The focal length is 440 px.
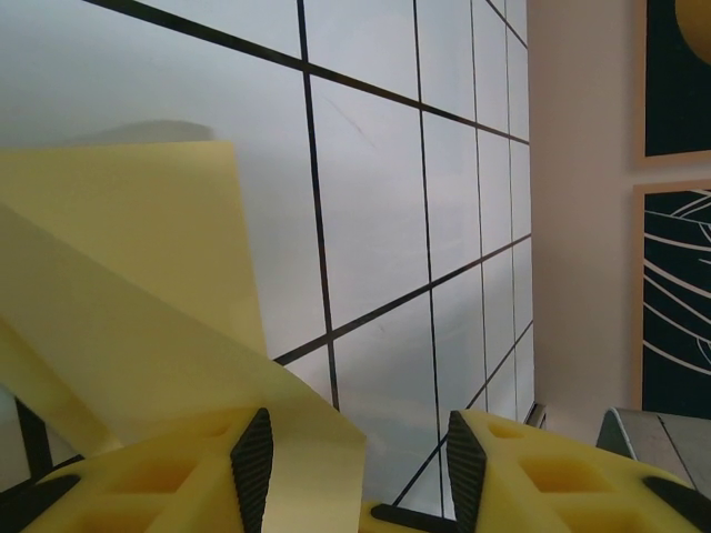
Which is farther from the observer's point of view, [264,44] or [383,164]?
[383,164]

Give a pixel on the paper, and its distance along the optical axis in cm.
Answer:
(133, 278), 10.1 cm

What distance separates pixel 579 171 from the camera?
0.516 m

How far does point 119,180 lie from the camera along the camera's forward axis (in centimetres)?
9.7

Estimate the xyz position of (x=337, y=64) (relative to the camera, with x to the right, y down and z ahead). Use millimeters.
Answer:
(-6, -81, 173)

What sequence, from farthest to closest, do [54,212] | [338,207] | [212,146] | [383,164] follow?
1. [383,164]
2. [338,207]
3. [212,146]
4. [54,212]

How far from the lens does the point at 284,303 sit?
0.149 m

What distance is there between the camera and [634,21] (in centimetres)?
47.4

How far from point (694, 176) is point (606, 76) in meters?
0.146

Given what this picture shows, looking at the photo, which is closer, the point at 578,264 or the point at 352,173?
the point at 352,173

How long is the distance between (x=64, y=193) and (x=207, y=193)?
36mm

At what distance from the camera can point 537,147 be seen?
0.531m

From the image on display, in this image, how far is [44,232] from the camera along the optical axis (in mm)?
85

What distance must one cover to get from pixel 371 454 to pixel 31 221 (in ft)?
0.543

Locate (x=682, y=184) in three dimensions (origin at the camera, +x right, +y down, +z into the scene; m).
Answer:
(0.359, -0.092, 0.474)

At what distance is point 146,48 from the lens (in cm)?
10.6

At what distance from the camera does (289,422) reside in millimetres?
114

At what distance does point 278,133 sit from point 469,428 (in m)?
0.109
